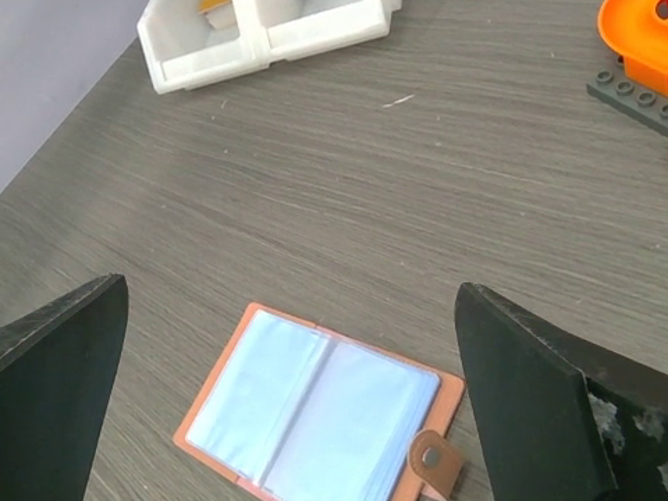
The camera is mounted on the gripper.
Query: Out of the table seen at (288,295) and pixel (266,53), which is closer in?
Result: Pretty sure it's the table seen at (288,295).
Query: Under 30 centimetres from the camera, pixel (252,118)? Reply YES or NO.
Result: NO
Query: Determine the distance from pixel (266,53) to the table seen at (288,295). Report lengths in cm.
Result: They're about 23.3 centimetres apart.
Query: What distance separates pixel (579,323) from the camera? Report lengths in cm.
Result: Pixel (579,323) sits about 32.0 centimetres away.
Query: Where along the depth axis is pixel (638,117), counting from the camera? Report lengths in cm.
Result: 36.6 centimetres from the camera.
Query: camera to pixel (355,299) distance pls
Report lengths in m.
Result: Roughly 0.386 metres from the viewpoint.
